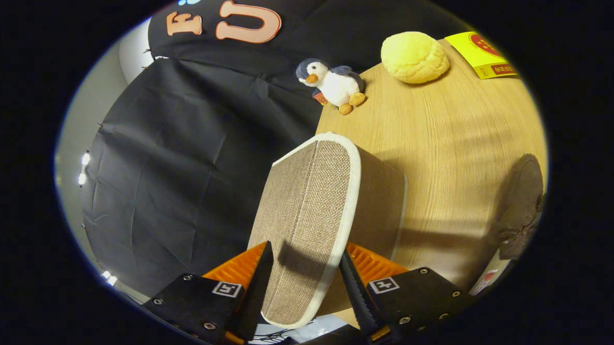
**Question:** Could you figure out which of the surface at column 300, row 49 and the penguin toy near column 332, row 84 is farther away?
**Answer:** The surface at column 300, row 49.

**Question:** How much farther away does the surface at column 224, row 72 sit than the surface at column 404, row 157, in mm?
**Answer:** 450 mm.

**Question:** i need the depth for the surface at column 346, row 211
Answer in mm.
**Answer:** 122 mm.

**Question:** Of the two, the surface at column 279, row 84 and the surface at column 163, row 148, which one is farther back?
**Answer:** The surface at column 279, row 84.

